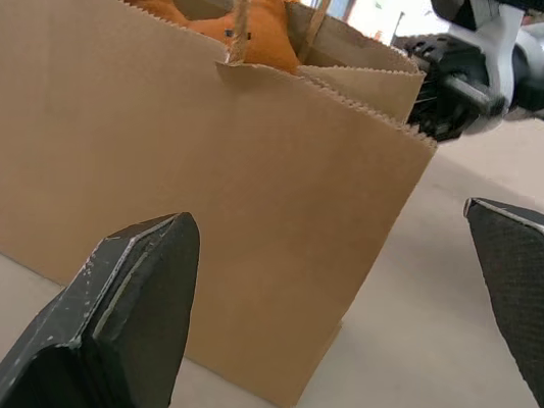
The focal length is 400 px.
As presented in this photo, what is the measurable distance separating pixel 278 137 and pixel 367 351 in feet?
0.461

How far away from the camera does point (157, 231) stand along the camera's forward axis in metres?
0.080

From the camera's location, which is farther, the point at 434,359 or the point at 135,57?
the point at 434,359

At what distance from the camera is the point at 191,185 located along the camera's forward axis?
15.6 cm

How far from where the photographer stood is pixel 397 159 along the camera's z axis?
0.431 feet

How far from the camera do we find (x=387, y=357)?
0.220 meters

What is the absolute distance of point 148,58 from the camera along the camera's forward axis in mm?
145

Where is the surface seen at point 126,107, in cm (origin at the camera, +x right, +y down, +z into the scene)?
(-5.5, -3.6, 15.5)

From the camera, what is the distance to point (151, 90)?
148 millimetres

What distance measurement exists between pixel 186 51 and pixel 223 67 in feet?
0.048

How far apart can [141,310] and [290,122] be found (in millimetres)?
88

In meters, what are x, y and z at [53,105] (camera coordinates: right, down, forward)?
(-0.088, -0.040, 0.166)

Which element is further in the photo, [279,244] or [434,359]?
[434,359]

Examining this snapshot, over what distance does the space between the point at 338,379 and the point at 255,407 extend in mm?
45

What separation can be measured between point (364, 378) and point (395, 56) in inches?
6.33

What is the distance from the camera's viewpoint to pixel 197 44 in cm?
13.7

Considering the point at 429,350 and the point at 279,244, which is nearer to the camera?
the point at 279,244

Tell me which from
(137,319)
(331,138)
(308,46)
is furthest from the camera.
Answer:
(308,46)

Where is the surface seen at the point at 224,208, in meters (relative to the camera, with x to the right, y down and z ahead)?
(-0.018, 0.002, 0.155)

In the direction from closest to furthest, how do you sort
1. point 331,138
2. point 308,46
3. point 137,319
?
1. point 137,319
2. point 331,138
3. point 308,46

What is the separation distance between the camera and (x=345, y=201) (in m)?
0.141

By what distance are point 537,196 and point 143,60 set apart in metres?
0.426

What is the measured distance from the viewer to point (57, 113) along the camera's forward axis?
16.7cm
